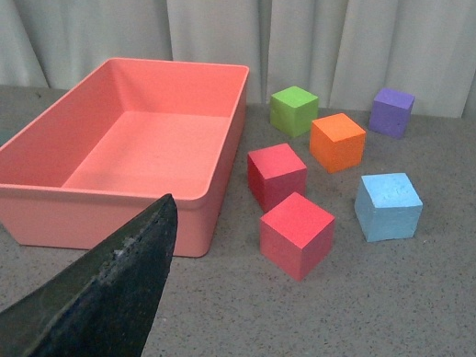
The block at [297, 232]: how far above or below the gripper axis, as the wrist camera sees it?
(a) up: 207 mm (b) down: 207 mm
(b) down: 207 mm
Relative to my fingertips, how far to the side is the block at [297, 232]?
Left: 6 mm.
